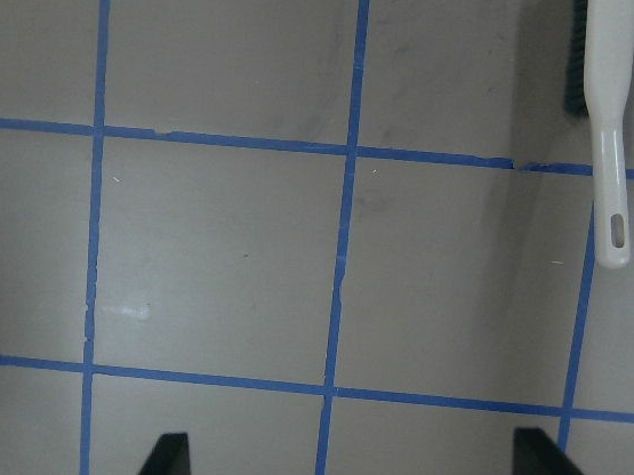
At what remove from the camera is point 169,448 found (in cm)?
13.3

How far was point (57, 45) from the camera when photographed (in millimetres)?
501

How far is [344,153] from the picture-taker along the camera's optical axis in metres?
0.506

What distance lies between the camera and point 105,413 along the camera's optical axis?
0.530 meters

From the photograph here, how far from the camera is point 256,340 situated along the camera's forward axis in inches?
20.54

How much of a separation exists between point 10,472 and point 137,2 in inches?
19.24

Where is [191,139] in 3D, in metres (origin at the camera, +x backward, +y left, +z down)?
(-0.507, 0.120, -0.093)

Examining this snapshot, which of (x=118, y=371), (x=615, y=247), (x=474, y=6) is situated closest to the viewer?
(x=615, y=247)

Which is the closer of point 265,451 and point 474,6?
point 474,6

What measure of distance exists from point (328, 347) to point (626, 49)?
367mm

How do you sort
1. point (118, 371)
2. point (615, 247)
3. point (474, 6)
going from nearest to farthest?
1. point (615, 247)
2. point (474, 6)
3. point (118, 371)

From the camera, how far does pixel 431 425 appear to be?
20.69 inches

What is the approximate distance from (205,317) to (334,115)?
9.15 inches

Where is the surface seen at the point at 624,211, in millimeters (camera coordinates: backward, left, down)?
(-427, -245, -20)

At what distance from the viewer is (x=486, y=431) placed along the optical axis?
525 mm

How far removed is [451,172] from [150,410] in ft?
1.245

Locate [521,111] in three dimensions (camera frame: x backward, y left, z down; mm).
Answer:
(-500, -190, -117)

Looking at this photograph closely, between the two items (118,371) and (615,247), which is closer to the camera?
(615,247)

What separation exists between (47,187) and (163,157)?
11.9cm

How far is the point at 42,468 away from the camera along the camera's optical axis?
536 mm

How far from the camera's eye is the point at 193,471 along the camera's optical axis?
53.4 centimetres

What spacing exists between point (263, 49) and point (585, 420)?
1.565 feet
